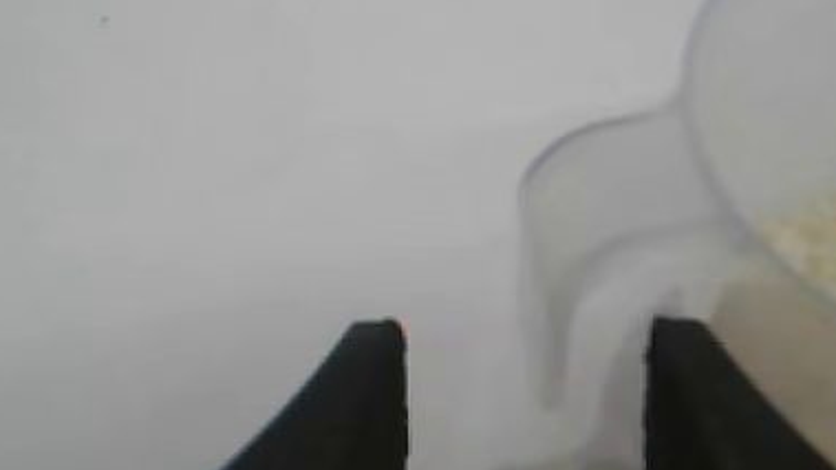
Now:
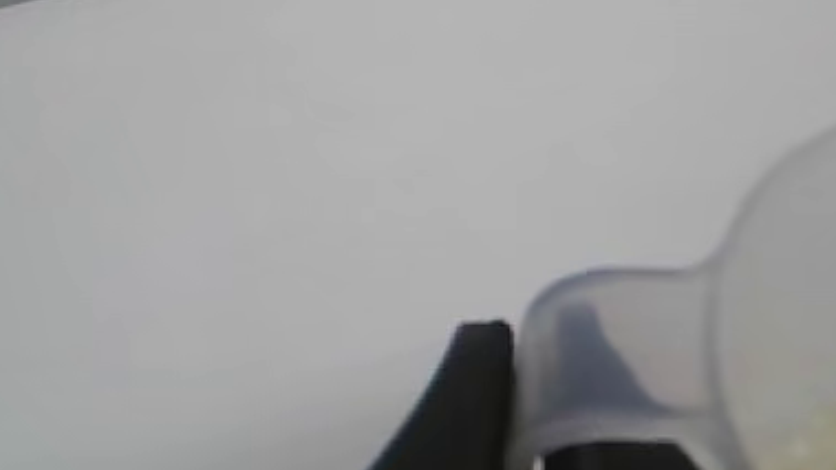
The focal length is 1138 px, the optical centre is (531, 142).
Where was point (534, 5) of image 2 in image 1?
out of view
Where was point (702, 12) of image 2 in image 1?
out of view
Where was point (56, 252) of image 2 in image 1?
[111, 18]
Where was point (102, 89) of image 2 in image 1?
out of view
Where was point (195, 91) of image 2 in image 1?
out of view
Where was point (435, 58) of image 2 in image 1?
out of view
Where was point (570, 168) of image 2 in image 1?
out of view
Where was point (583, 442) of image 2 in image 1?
on the gripper
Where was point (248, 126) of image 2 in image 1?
out of view
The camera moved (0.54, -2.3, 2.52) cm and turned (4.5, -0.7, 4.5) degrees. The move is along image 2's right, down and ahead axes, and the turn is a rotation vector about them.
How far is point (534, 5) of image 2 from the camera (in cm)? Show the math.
In image 1: out of view, so can't triangulate
Depth by eye ≈ 28.9 cm
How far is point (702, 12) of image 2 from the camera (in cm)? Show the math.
In image 1: out of view, so can't triangulate
Depth by eye ≈ 28.0 cm
